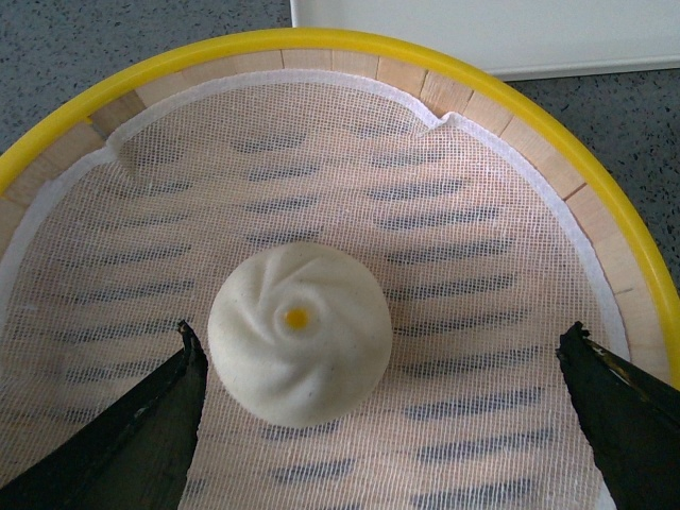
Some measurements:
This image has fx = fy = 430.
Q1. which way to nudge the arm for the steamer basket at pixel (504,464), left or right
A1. Right.

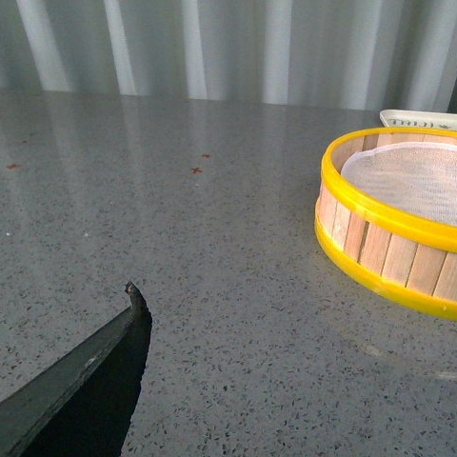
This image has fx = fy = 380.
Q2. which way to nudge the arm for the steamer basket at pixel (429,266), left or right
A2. Right.

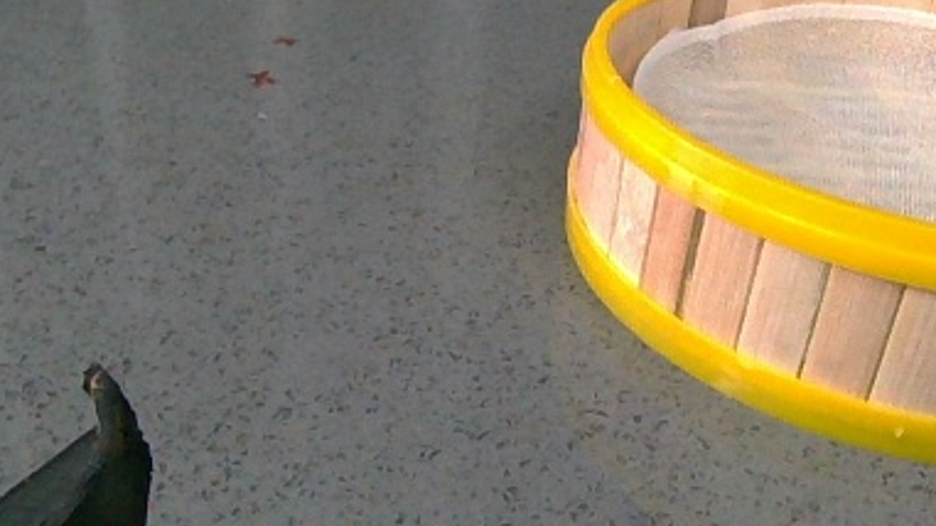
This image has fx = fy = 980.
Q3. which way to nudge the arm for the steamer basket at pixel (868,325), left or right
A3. Right.

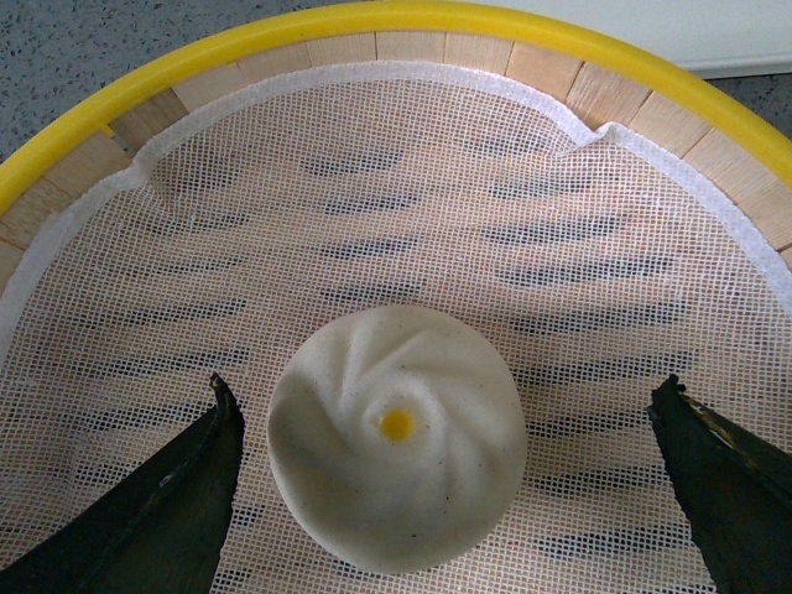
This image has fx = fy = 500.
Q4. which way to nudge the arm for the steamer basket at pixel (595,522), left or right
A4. Right.

